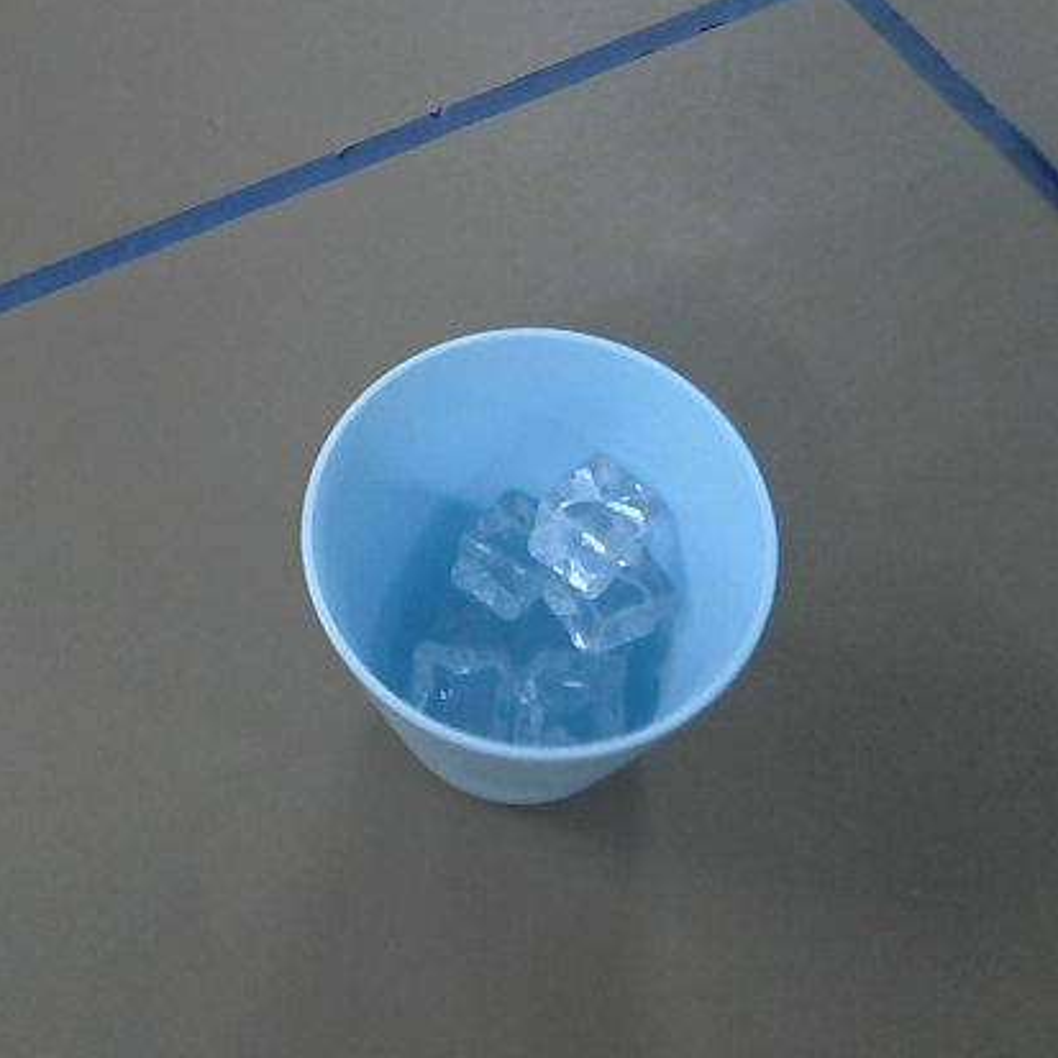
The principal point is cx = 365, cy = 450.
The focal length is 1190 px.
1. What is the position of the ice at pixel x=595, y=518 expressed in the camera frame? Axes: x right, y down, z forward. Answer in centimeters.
4.5, 1.3, 23.2
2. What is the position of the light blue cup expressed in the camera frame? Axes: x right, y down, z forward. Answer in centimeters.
2.3, -0.6, 22.5
